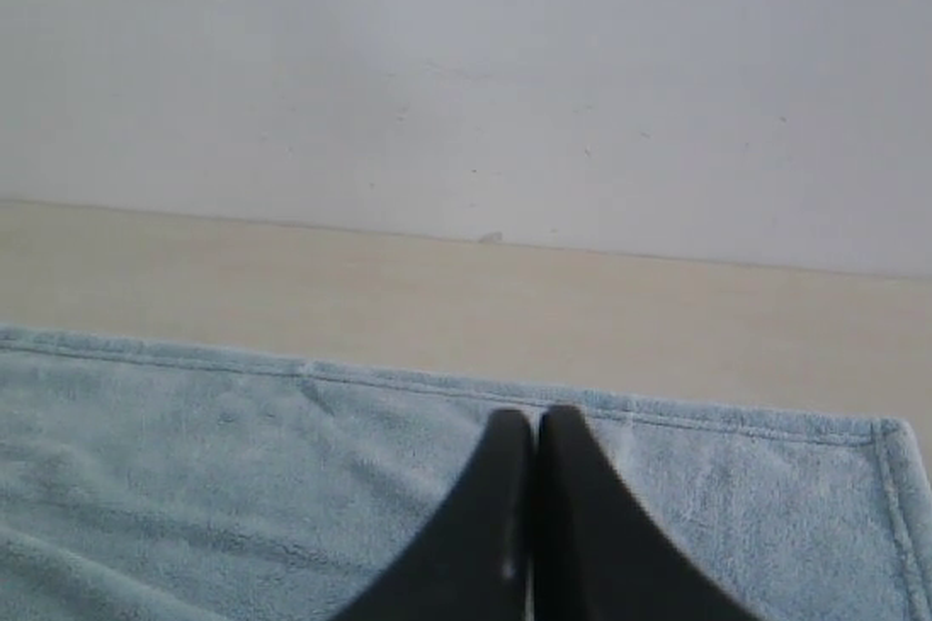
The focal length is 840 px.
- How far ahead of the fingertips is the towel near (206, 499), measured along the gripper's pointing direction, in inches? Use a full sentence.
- Along the gripper's pointing direction, the towel near (206, 499) lies ahead of the fingertips by 10.0 in.
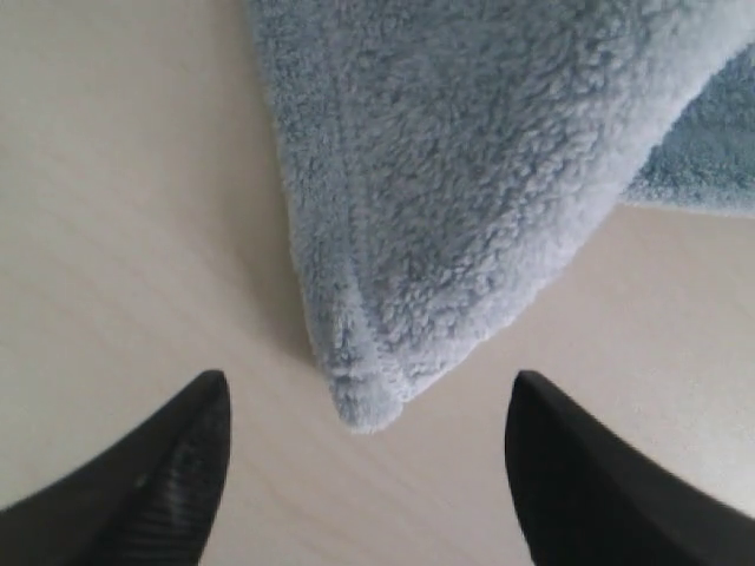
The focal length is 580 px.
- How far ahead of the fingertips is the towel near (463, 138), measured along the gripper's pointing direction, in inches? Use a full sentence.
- Along the gripper's pointing direction, the towel near (463, 138) lies ahead of the fingertips by 0.8 in.
